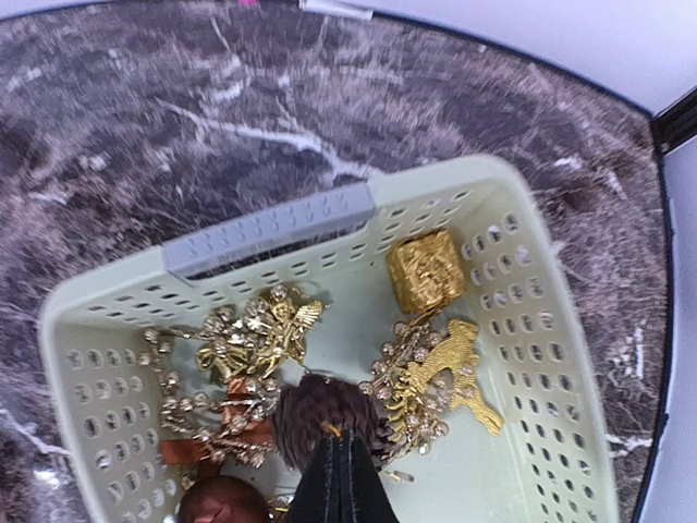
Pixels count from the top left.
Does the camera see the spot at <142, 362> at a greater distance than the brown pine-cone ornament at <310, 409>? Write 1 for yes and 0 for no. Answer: 1
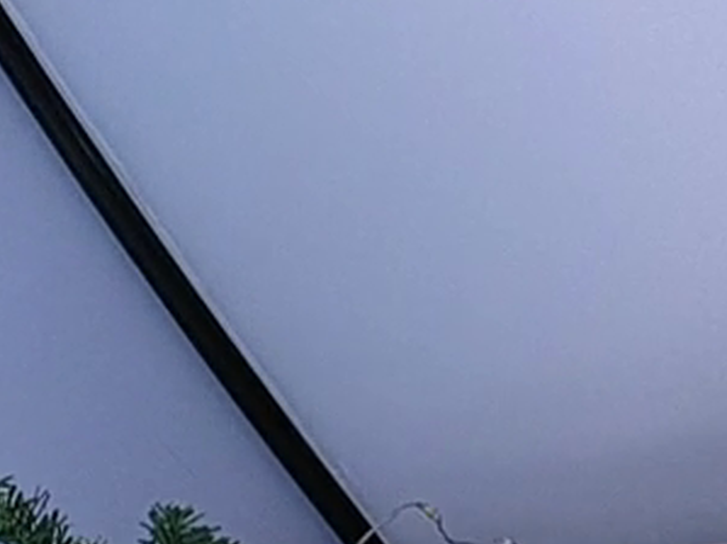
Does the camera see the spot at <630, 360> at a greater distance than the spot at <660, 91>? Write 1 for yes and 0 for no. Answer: 1
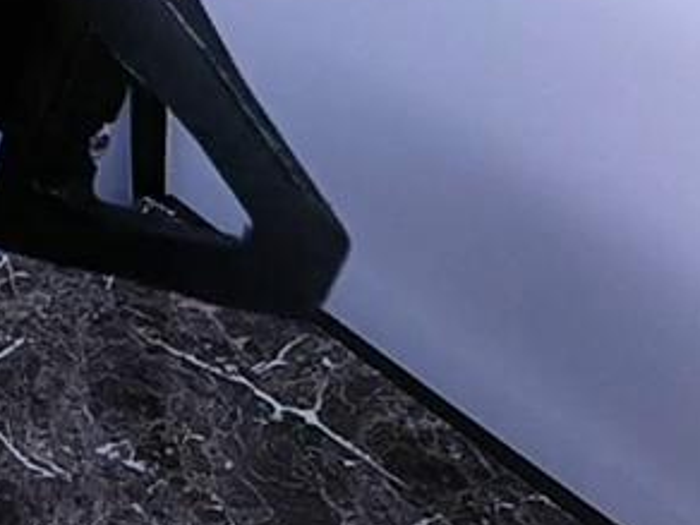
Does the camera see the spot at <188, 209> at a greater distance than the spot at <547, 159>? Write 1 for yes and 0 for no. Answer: 1
